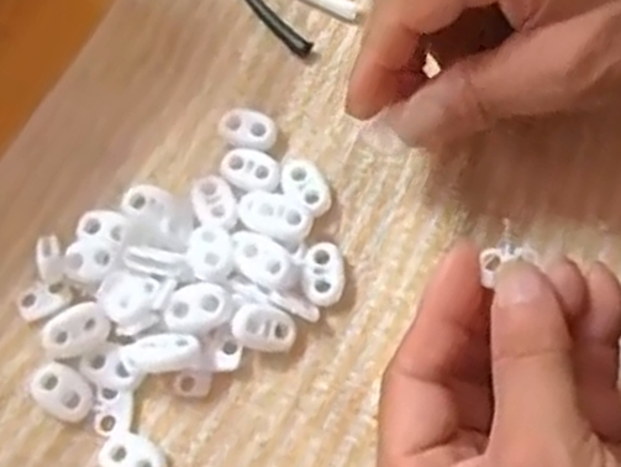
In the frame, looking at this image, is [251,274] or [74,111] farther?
[74,111]

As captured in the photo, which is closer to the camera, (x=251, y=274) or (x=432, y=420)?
(x=432, y=420)

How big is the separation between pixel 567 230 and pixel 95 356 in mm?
169

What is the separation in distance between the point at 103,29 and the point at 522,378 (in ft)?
0.747

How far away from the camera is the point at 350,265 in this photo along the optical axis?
0.352 meters

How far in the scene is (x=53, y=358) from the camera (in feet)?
1.134

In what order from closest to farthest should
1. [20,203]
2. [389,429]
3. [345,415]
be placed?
[389,429] < [345,415] < [20,203]

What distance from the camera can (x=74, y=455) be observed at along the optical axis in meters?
0.340

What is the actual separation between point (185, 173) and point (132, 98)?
4.0cm

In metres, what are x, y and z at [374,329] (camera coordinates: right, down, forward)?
(0.022, 0.032, 0.342)

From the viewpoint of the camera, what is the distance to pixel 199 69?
383 millimetres

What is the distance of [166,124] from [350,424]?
5.23 inches

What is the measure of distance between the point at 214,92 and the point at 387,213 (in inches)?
3.31

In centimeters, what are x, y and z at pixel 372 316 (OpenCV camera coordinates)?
(2.2, 2.8, 34.4)

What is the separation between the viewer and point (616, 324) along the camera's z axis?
296 mm

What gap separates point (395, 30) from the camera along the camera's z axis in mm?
302

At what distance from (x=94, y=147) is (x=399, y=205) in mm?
119

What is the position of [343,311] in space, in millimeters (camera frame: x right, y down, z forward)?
(12, 27, 347)

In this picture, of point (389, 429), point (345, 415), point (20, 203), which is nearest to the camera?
point (389, 429)

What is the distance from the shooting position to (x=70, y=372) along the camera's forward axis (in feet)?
1.128

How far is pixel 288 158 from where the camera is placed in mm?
366

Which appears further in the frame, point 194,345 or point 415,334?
point 194,345

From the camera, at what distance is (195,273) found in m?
0.342
